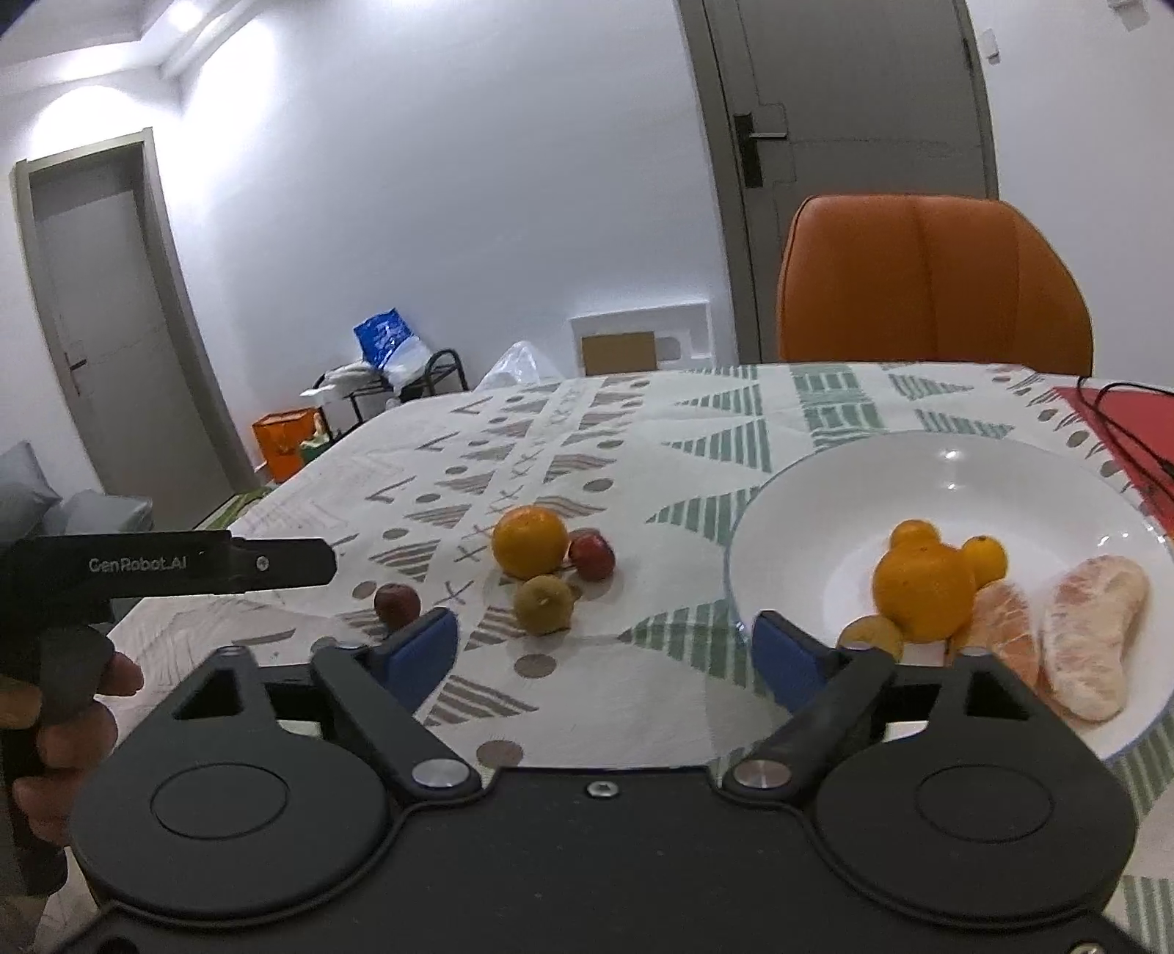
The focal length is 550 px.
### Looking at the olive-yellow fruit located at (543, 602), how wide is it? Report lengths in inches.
1.1 inches

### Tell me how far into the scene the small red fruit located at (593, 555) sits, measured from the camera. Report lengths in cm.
27.0 centimeters

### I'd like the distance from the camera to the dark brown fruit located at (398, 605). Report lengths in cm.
26.4 centimeters

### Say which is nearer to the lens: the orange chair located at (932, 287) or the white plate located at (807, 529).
the white plate

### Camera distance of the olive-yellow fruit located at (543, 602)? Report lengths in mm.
241 millimeters

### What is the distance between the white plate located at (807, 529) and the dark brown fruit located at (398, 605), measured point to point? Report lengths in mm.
207 millimeters

